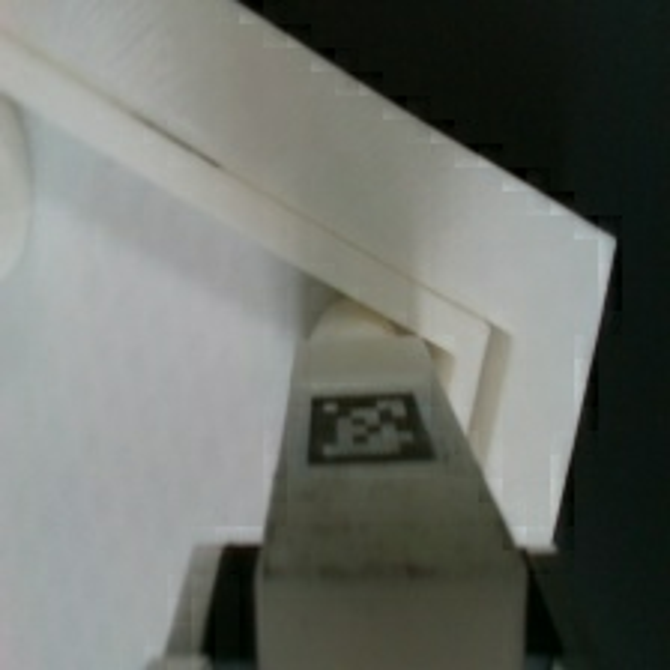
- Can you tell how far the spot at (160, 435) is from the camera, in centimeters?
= 14.4
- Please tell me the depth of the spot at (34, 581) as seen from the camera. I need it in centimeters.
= 14.7
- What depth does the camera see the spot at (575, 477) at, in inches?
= 5.9
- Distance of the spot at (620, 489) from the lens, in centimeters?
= 15.0
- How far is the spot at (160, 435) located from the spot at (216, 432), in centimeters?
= 1.7
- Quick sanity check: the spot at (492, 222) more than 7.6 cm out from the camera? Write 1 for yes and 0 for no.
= 1
